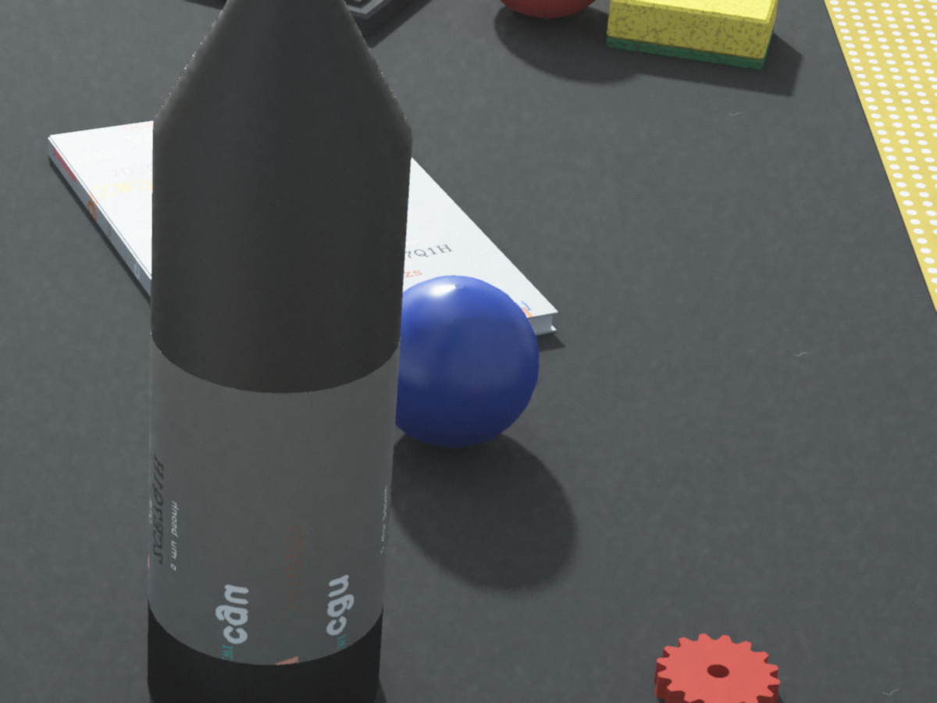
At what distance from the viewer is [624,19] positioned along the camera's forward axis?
156.4 cm

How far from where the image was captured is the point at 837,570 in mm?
1142

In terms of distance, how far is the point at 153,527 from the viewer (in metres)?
1.00

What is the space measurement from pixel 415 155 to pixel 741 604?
40.8 cm

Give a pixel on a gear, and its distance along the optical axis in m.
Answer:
(715,672), 1.067 m

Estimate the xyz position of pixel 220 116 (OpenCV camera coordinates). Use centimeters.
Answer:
(-8.1, -7.7, 90.2)

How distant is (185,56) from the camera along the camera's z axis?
1.53 metres

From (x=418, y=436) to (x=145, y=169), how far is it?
278 millimetres

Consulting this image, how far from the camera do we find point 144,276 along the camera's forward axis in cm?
130.2

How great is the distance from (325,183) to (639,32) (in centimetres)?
69.1

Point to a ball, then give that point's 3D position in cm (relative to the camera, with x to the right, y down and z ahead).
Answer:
[463,362], at (-0.2, 0.4, 115.7)

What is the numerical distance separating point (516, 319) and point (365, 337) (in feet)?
0.79

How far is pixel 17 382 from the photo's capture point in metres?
1.23

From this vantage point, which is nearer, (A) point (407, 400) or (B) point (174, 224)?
(B) point (174, 224)

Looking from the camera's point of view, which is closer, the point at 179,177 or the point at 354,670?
the point at 179,177

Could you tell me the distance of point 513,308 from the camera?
1179 millimetres

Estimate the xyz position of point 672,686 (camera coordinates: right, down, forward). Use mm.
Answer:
(78, 127, 1051)

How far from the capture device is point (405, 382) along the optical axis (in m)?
1.16

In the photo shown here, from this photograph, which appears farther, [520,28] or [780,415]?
[520,28]
